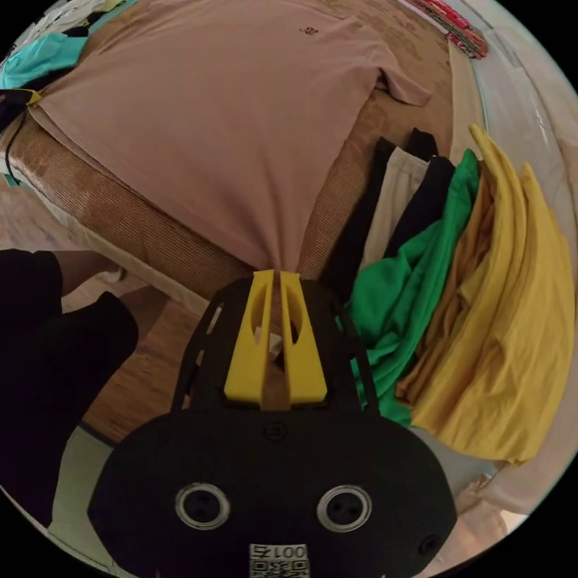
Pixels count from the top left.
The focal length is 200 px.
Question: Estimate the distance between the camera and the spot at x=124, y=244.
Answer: about 19.0cm

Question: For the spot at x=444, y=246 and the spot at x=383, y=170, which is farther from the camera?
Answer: the spot at x=383, y=170

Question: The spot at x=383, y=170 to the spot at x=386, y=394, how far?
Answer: about 29.9cm

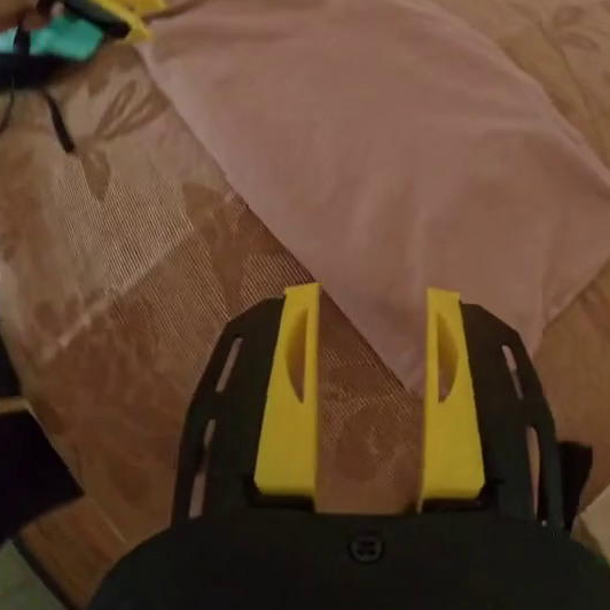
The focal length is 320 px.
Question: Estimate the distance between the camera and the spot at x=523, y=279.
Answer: about 25.1cm

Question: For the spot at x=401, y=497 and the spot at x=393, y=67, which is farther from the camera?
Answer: the spot at x=393, y=67

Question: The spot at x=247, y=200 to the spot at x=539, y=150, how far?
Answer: about 30.4cm

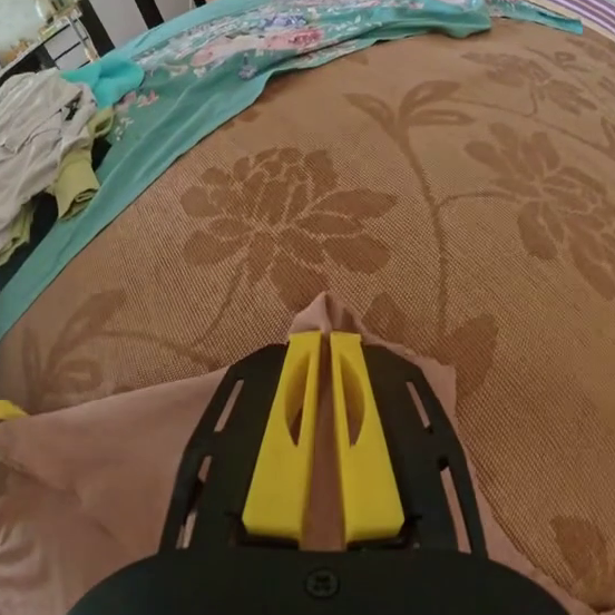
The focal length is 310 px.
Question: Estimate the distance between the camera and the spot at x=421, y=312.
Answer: about 23.1cm

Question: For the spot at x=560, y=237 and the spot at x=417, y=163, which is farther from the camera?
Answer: the spot at x=417, y=163

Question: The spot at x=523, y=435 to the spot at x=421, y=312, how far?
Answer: about 11.8cm

